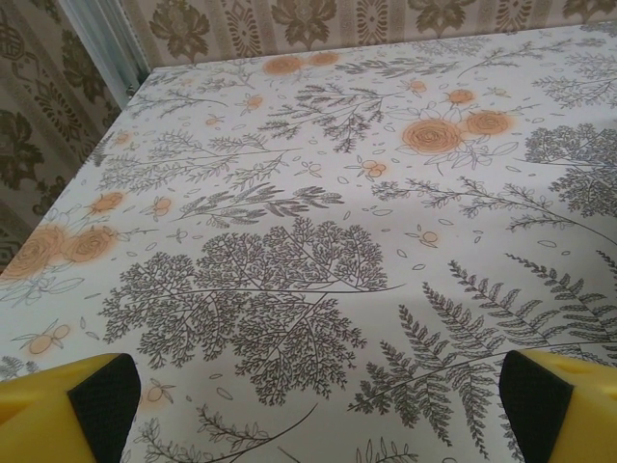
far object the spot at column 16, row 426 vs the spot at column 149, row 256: the spot at column 149, row 256
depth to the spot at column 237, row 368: 17.4 cm
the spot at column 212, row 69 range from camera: 38.5 cm
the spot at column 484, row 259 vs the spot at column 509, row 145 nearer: the spot at column 484, row 259
